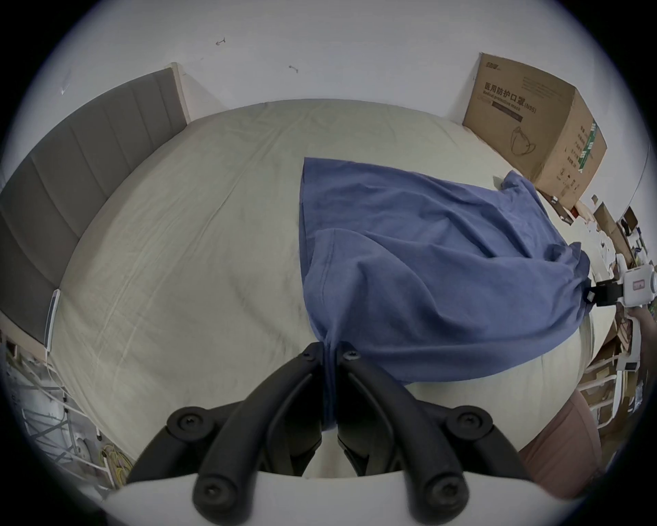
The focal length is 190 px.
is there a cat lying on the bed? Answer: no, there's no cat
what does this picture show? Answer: a black gripper is holding the edge of a blue cloth spread out on a bed, with a cardboard box near the far corner.
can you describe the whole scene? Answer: a wide-angle view looks over a bed with a pale sheet and a grey padded headboard on the left. a piece of blue fabric lies on the bed, held by a black gripper at the front and another gripper at the right. a cardboard box sits at the far right against a white wall, with some clutter off to the side.
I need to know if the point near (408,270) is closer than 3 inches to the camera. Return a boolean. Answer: false
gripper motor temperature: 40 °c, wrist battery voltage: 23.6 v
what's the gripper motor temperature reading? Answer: 40 °c
